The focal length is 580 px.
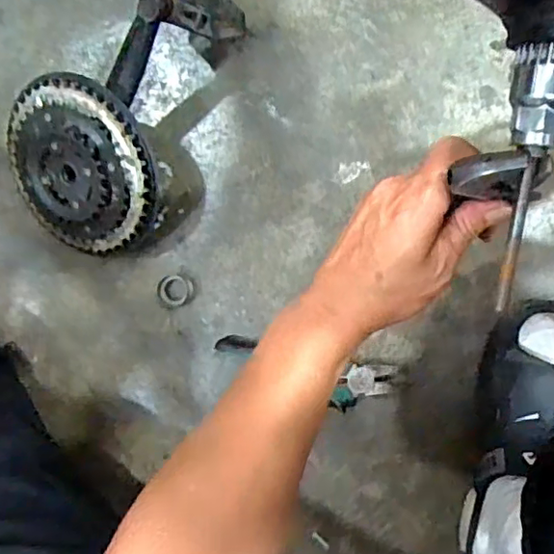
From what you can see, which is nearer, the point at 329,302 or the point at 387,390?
the point at 329,302

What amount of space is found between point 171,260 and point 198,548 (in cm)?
36.3

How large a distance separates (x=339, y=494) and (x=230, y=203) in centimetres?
31.5

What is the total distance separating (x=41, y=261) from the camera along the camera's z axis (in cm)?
63.8

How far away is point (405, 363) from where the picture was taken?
0.572 m

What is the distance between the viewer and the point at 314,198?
0.587 m

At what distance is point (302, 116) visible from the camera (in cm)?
58.4

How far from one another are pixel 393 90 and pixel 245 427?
0.396 metres

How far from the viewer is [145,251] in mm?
602

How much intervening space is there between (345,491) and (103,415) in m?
0.268

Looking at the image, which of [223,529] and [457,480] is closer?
[223,529]

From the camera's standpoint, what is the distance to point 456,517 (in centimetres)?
56.6

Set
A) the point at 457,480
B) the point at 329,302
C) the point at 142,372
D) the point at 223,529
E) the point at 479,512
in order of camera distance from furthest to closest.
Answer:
1. the point at 142,372
2. the point at 457,480
3. the point at 479,512
4. the point at 329,302
5. the point at 223,529

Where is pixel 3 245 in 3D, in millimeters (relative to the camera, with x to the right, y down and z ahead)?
(-304, -35, 647)

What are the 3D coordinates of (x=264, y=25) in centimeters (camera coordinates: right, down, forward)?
(-1.3, -25.7, 59.1)

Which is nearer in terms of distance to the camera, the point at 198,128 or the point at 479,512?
the point at 479,512

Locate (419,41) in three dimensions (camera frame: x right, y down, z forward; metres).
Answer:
(0.140, -0.231, 0.567)

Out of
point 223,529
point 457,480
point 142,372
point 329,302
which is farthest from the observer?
point 142,372

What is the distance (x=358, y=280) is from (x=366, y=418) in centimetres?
27.4

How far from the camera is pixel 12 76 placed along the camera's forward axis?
630 mm

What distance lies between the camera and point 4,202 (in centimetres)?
64.1

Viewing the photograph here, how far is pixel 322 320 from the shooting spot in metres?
0.340

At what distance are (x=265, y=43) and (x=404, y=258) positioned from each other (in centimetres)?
35.7
